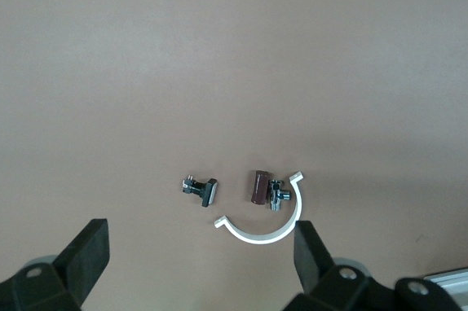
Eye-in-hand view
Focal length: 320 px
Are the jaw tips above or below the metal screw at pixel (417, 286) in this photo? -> above
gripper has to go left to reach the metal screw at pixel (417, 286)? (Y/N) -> N
